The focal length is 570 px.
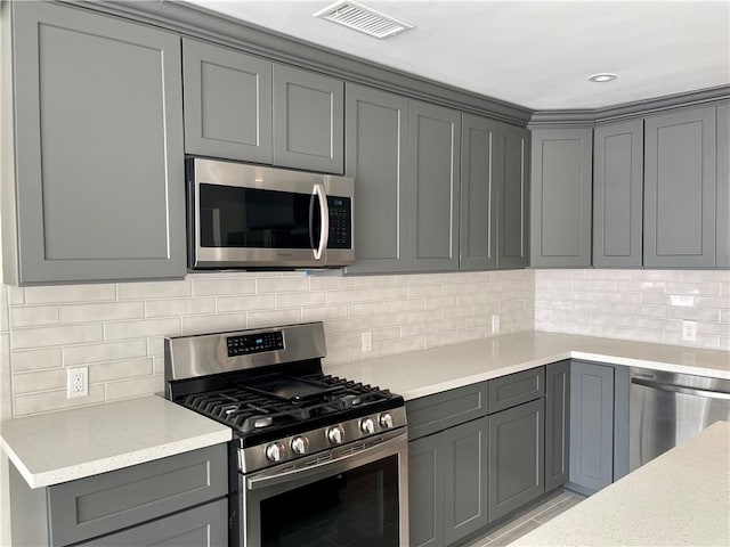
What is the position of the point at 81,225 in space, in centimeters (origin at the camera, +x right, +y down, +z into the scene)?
(-93, -16, 188)

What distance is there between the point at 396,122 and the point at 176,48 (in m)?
1.16

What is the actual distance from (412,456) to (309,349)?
2.26 ft

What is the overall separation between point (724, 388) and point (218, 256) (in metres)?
2.56

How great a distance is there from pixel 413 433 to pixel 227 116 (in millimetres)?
1538

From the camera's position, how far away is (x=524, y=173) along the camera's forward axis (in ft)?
12.1

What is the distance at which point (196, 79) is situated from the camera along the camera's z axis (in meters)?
2.13

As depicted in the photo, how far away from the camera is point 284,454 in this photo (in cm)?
192

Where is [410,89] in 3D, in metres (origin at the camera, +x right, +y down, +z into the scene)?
(0.23, -0.94, 2.91)

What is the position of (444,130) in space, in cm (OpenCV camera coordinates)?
(43, -78, 313)

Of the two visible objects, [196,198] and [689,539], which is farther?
[196,198]

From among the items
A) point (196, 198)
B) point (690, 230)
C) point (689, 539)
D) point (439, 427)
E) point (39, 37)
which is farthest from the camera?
point (690, 230)

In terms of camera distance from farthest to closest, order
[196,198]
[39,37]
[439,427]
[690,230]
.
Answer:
[690,230], [439,427], [196,198], [39,37]

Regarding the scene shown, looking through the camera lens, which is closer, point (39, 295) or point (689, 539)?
point (689, 539)

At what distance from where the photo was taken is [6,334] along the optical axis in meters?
2.00

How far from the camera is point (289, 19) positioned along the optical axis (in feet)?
7.20

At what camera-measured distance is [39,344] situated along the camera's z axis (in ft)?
6.77

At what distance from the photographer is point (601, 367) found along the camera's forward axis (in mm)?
3320

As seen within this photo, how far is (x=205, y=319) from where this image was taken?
2.50 metres

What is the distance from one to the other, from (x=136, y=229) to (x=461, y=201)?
73.6 inches

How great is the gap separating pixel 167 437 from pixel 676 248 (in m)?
2.99

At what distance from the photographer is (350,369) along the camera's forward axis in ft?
9.49

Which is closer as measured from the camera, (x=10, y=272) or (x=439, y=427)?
(x=10, y=272)
